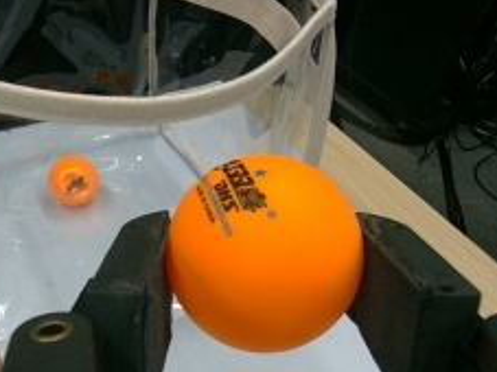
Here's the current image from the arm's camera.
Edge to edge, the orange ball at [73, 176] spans 3.8 centimetres.
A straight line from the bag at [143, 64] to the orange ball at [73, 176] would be 12.4 centimetres long.
